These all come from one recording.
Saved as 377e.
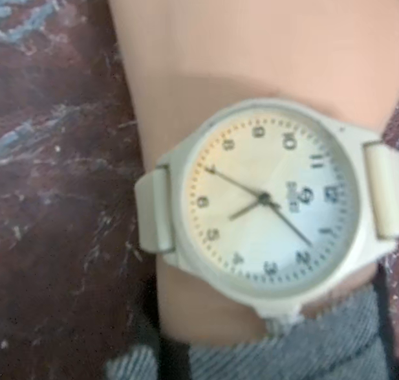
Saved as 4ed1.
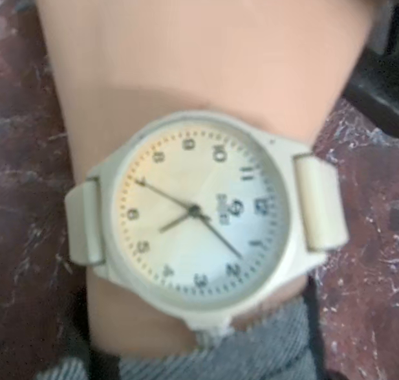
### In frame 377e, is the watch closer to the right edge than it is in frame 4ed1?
yes

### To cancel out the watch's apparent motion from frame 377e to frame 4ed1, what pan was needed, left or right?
left

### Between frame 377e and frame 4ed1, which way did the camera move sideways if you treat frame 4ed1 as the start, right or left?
left

